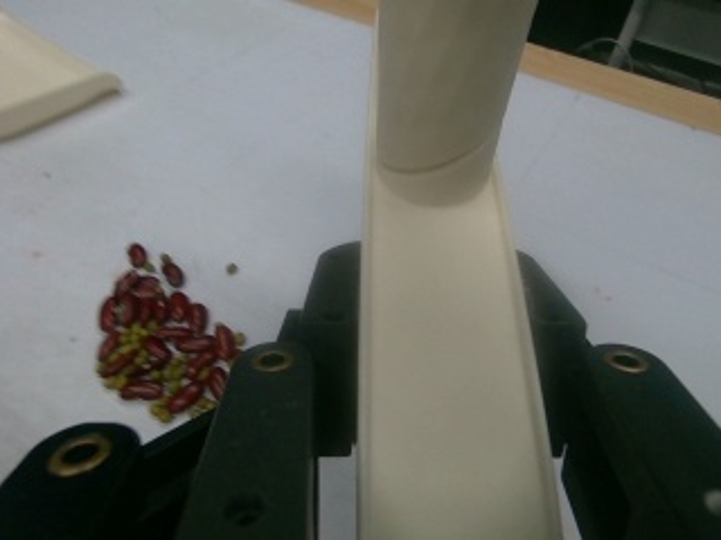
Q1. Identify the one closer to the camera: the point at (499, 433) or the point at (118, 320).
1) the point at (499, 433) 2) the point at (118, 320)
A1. 1

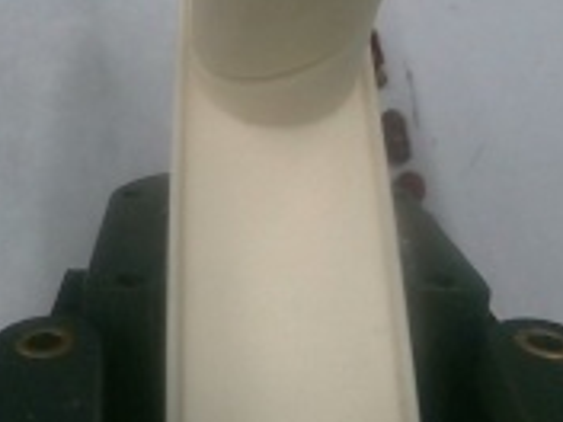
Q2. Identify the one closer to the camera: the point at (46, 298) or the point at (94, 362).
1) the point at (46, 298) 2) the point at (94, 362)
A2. 2

